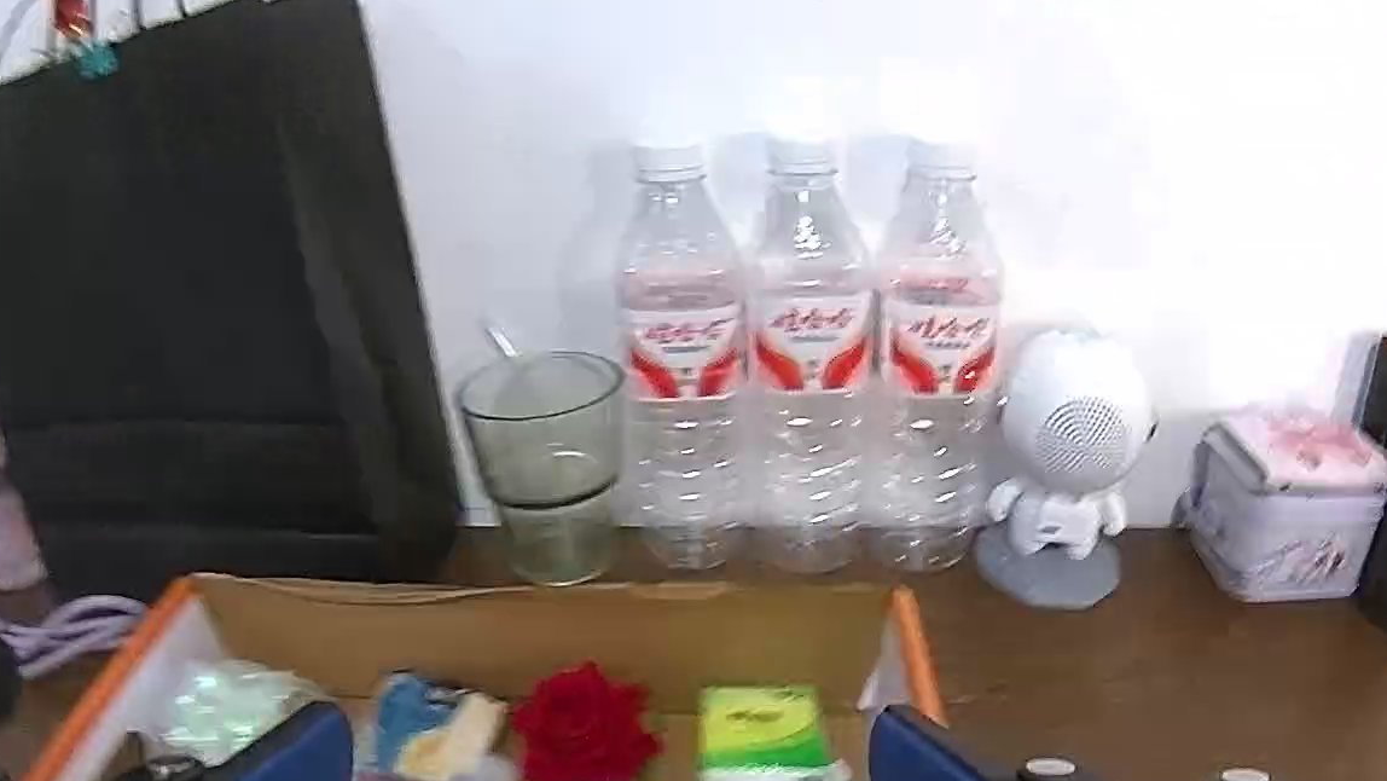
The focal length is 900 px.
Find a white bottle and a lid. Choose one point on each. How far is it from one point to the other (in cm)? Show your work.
White bottle: pixel (680, 288), depth ≈ 41.9 cm
Lid: pixel (1305, 452), depth ≈ 38.2 cm
Difference across the image ≈ 35.2 cm
Depth difference = 41.9 − 38.2 = 3.7 cm
Total distance = √(difference across the image² + depth difference²) = √(35.2² + 3.7²) = 35.4 cm
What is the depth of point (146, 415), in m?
0.425
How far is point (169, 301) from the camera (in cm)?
39.0
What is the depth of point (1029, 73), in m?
0.368
